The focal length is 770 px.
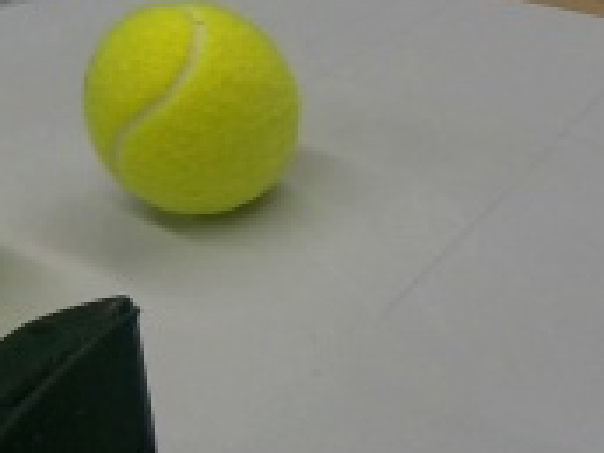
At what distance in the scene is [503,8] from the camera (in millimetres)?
433

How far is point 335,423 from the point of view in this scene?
0.616 feet

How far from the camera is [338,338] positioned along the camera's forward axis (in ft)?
0.700

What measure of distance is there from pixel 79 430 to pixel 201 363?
0.439 ft

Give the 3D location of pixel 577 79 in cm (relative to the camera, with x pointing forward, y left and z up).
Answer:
(35.1, -13.0, 7.0)

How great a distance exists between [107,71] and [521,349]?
14.5cm

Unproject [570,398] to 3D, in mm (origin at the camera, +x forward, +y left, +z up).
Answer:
(186, -69, -44)

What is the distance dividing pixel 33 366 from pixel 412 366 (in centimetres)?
13.9

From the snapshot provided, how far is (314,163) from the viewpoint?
29.7cm

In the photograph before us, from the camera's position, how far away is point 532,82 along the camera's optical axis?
348mm

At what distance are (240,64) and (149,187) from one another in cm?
4.7

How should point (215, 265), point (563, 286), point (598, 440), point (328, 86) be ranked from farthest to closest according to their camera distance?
point (328, 86), point (215, 265), point (563, 286), point (598, 440)

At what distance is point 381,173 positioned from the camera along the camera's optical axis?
0.944ft

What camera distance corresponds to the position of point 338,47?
396 millimetres

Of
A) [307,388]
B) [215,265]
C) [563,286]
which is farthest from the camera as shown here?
[215,265]

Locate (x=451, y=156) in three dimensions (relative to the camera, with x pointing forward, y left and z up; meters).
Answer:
(0.296, -0.058, 0.027)

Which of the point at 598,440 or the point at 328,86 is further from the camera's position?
the point at 328,86

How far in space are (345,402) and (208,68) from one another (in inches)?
4.14

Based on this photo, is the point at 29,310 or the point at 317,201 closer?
the point at 29,310

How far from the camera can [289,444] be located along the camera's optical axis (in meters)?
0.184

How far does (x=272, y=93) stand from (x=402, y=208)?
0.060 m

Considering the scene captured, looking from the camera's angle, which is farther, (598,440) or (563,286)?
(563,286)

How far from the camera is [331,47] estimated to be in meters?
0.396
